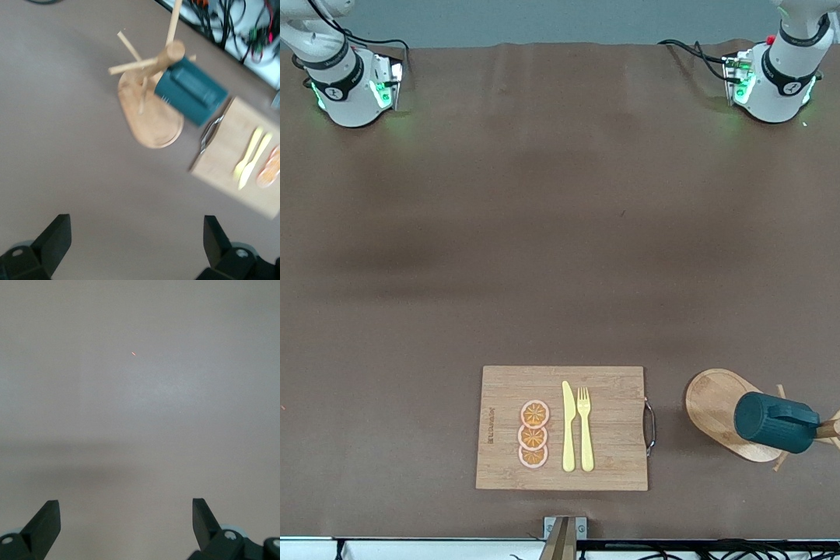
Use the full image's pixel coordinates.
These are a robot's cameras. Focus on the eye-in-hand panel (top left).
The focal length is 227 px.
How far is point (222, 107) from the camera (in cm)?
62.6
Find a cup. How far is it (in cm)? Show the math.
Position in the image: (190, 98)
Edge pixels: (166, 71), (215, 111)
Apparent span = sqrt((215 - 166)^2 + (111 - 71)^2) = 63 px
Actual span: about 9.4 cm
Distance = focal length * actual span / apparent span = 227 * 9.4 / 63 = 33.9 cm
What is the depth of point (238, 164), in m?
0.642
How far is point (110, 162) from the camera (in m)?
0.580
